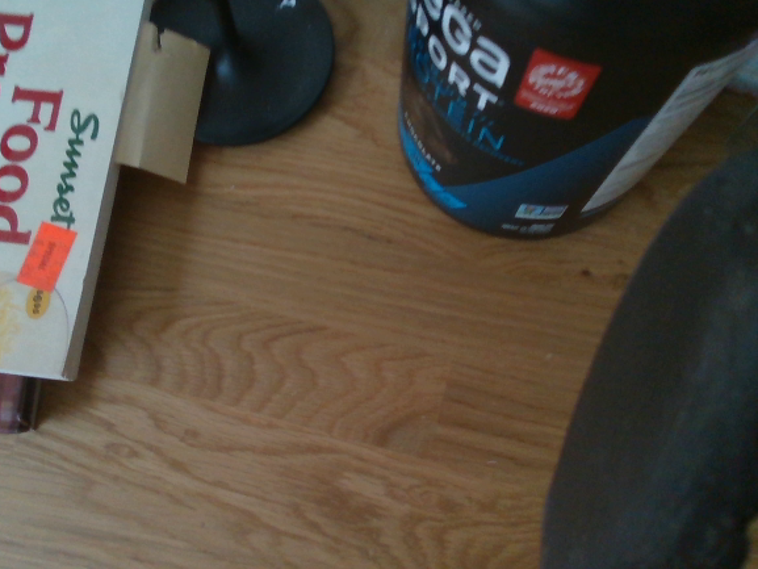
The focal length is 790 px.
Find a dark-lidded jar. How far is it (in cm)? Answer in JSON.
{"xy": [564, 57], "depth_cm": 23.8}
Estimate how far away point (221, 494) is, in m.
0.380
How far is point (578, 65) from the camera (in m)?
0.239
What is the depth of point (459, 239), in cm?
41.1
